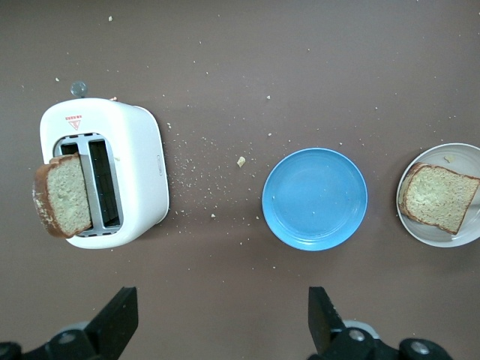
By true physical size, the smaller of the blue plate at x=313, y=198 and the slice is the slice.
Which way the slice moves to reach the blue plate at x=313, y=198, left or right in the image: right.
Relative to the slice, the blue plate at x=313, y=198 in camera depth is farther.
